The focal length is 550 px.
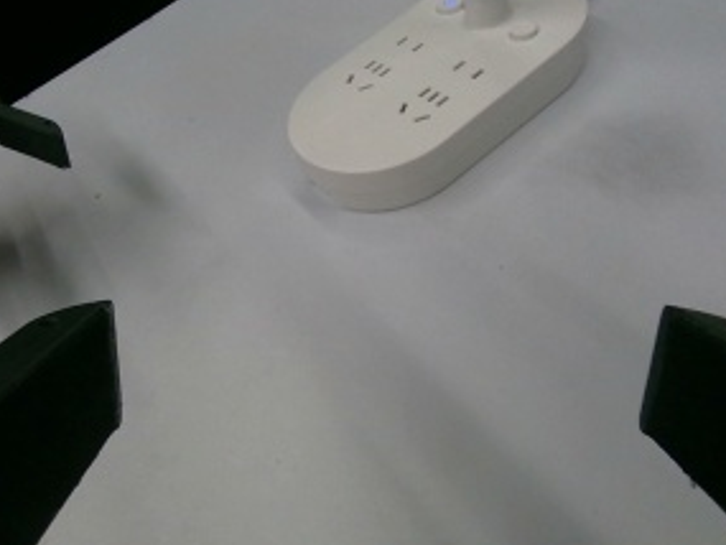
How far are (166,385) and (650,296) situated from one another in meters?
0.213

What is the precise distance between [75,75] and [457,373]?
1.386 ft

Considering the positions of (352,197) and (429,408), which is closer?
(429,408)

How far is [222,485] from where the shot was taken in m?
0.222

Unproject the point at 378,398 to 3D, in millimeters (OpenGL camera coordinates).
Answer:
(6, -52, -228)

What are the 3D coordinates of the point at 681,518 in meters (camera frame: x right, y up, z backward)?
(0.100, -0.078, -0.181)

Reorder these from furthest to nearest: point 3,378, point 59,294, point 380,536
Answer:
point 59,294 > point 380,536 > point 3,378

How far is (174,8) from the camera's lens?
0.477 metres

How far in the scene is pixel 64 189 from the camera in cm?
36.7

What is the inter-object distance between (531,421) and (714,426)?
0.429 ft

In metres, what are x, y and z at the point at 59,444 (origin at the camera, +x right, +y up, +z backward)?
(-0.042, -0.024, -0.073)

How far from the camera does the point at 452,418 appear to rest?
0.216 m

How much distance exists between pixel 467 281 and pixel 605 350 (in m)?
0.062

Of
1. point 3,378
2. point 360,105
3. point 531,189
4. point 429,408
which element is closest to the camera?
point 3,378

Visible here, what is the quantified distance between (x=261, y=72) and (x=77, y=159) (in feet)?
0.480

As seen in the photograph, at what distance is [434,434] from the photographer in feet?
0.703

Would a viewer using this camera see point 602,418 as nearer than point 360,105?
Yes

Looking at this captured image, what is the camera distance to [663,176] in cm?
25.5

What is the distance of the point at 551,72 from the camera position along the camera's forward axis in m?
0.282

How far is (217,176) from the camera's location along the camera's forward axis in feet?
1.094

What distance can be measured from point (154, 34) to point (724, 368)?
1.622ft

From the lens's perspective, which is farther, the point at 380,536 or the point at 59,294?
the point at 59,294

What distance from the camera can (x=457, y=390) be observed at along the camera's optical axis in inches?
8.74
